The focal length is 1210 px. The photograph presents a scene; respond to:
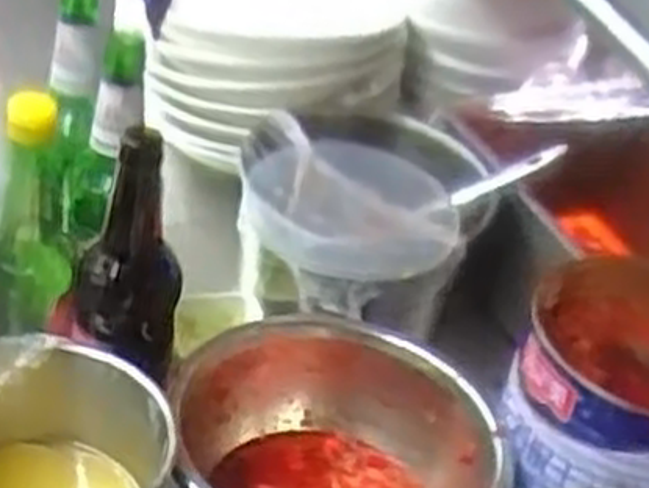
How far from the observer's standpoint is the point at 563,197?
108.9 cm

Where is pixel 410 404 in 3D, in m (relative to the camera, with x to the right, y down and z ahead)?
(0.057, 0.107, 0.812)

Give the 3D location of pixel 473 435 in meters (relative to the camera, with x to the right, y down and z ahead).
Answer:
(0.095, 0.123, 0.785)

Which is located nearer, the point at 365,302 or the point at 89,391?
the point at 89,391

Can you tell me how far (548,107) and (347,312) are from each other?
272 mm

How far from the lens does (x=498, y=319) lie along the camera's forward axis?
100.8 cm

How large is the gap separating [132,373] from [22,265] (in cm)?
12.0

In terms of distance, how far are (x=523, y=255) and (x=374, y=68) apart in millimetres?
204

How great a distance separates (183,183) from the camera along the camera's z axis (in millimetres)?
1094

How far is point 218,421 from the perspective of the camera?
0.813 meters

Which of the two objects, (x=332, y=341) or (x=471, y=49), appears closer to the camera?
(x=332, y=341)

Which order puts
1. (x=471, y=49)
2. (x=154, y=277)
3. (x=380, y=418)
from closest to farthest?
(x=154, y=277), (x=380, y=418), (x=471, y=49)

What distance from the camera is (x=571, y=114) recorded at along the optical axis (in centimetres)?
103.4

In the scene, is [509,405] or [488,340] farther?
[488,340]

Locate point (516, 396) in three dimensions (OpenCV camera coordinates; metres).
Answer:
(0.118, 0.094, 0.758)

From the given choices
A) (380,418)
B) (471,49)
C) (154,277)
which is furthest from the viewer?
(471,49)

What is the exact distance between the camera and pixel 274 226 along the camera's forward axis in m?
0.863

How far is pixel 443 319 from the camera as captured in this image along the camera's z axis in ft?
3.405

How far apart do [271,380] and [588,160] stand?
375 millimetres

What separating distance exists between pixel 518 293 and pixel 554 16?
0.214m

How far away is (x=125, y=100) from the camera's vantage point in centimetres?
77.5

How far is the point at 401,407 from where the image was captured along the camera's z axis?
81.8cm

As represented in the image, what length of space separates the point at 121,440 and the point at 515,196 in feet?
1.210
